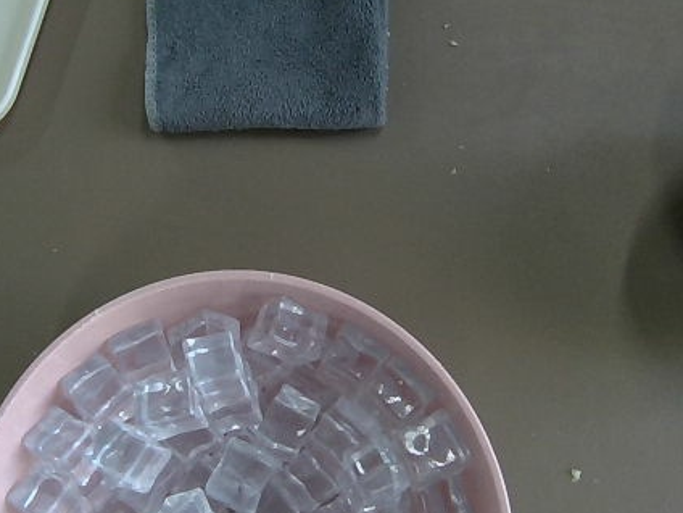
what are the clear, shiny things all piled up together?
they look like ice cubes.
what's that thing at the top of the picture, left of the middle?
a folded cloth
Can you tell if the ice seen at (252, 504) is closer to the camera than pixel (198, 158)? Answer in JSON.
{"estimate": true}
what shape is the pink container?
it's round, though only part of it is in view.
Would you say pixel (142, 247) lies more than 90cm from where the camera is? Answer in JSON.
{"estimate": false}
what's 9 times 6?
54
